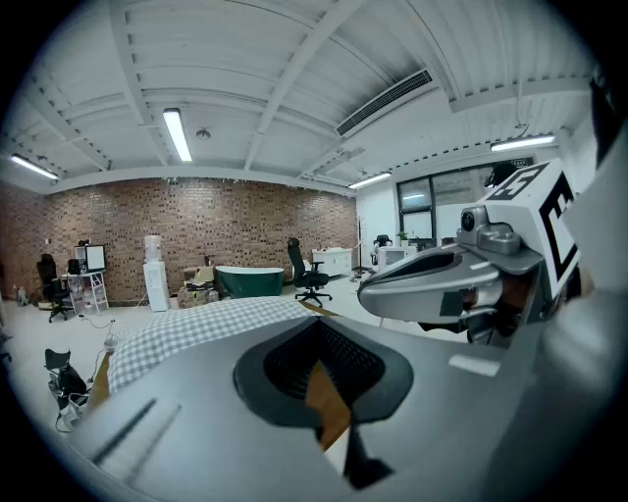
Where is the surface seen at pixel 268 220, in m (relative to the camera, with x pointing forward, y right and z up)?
(3.534, -1.296, 0.667)

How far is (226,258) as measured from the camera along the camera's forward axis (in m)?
2.88

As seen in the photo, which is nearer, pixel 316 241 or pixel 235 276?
pixel 235 276

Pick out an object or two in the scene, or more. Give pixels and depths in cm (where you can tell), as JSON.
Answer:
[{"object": "checked pillowcase", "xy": [191, 329]}, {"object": "green tub", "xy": [249, 280], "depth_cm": 249.2}]

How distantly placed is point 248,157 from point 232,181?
2.349 ft

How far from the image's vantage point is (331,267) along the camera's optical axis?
4.30 m

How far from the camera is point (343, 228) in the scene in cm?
529.3

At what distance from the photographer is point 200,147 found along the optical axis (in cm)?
211.6

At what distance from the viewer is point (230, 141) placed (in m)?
2.20

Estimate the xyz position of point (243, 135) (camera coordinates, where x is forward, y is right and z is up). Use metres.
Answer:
(2.149, -1.396, 2.021)

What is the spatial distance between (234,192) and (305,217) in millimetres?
2020

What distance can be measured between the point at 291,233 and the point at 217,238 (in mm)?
1841

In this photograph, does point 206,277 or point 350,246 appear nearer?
point 206,277

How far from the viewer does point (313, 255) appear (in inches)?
170.80

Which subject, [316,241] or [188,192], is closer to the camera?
[188,192]

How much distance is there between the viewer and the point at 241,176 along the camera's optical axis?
312.7 cm

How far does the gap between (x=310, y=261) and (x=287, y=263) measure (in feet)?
2.40

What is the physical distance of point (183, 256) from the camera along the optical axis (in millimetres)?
2341
